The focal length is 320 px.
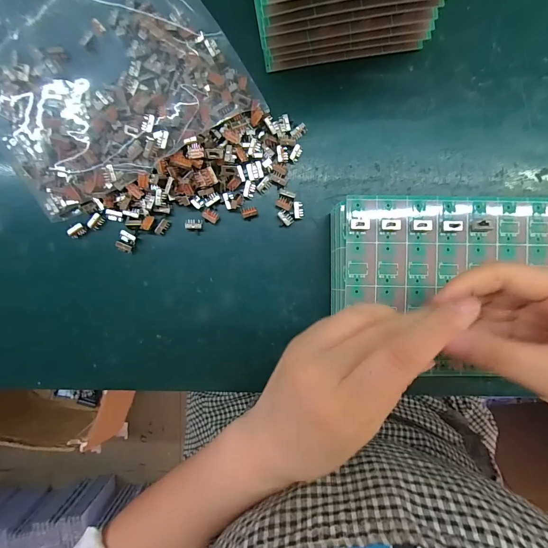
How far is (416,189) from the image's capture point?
10.35 inches

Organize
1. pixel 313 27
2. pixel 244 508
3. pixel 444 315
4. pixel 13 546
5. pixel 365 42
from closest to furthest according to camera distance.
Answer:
pixel 444 315
pixel 244 508
pixel 313 27
pixel 365 42
pixel 13 546

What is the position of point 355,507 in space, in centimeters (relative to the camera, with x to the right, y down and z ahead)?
(4.2, 12.1, 16.5)

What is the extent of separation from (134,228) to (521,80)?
337 millimetres

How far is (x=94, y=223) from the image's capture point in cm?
25.4

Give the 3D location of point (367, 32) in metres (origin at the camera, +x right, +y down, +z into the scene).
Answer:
(0.068, -0.176, 0.231)

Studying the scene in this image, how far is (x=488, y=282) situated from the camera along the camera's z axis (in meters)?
0.172

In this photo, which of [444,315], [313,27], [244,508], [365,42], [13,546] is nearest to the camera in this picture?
[444,315]

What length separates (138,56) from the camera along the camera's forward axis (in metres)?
0.249

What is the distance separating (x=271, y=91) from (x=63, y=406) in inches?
38.88

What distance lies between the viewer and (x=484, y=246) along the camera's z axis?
22.1cm

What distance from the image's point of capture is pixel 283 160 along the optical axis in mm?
254

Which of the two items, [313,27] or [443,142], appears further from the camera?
[443,142]

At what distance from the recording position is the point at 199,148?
237 mm

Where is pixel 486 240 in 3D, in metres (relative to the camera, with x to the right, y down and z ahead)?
(0.147, -0.024, 0.221)

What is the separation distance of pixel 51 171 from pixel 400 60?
0.289 metres

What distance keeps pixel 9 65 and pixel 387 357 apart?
33.5cm

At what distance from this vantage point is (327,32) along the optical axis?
22.5 cm

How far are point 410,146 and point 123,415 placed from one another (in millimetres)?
898

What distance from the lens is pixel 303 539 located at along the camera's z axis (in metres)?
0.153

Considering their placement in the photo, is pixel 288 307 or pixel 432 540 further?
pixel 288 307

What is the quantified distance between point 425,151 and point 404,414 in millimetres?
263
